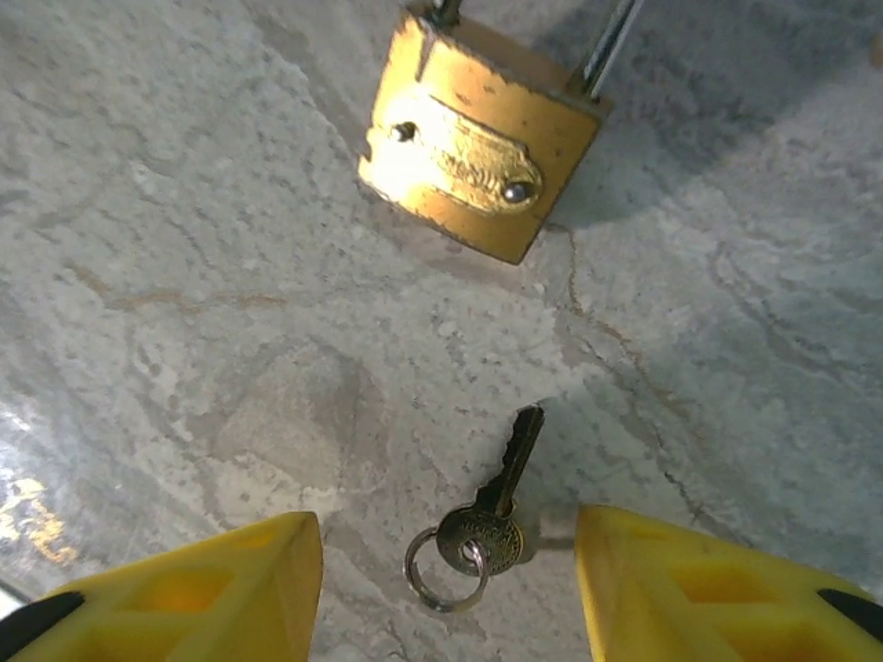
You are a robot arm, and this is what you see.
**Question:** In pixel coordinates where y counts downward from the top row, which of the key at [486, 524] or the padlock at [483, 130] has the larger y value?
**Answer:** The key

**Question:** Printing this photo line by line beginning at the top, would the key at [486, 524] start printing earlier than the padlock at [483, 130]?
**Answer:** No

